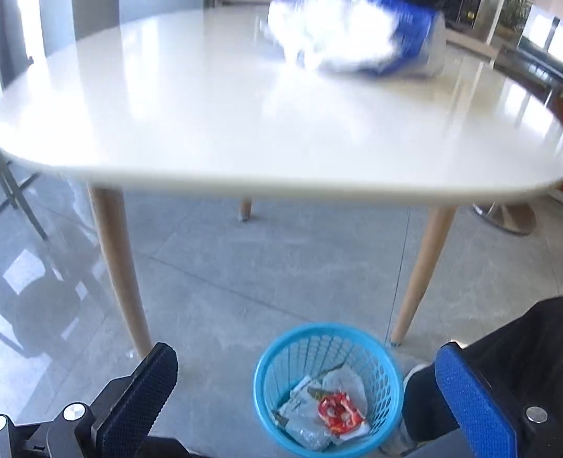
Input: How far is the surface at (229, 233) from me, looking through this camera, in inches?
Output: 43.7 inches
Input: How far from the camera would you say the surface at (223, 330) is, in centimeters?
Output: 84.2 centimeters
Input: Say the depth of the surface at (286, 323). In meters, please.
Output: 0.871 meters
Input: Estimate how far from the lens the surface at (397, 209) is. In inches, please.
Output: 50.2 inches
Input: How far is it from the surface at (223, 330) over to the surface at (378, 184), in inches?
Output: 31.8 inches
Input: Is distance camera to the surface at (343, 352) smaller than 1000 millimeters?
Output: Yes
